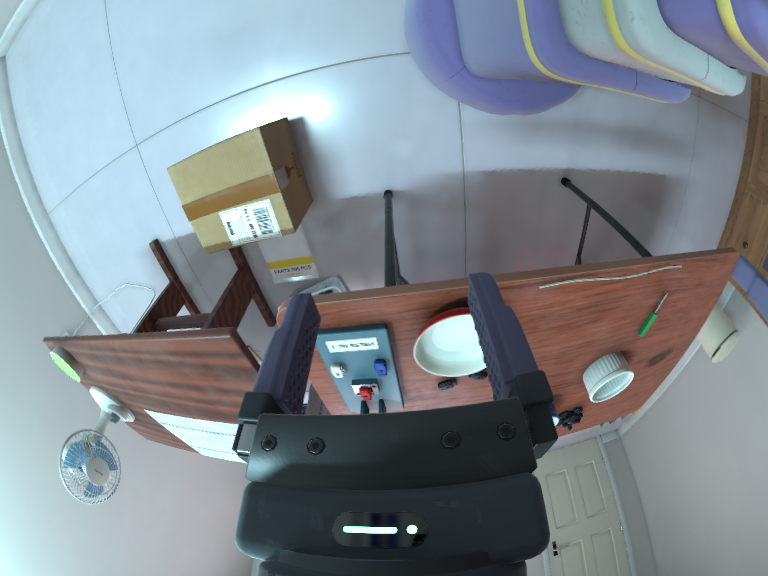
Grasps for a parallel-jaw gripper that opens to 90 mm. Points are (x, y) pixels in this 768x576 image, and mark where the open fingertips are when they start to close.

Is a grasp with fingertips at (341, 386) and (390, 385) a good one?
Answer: Yes

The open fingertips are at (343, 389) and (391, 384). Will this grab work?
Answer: Yes

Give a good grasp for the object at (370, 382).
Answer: [[346, 388], [386, 385]]

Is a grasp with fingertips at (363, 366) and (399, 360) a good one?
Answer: Yes

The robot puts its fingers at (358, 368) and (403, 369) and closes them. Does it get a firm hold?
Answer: Yes

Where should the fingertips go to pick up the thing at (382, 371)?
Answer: [[366, 365], [395, 365]]

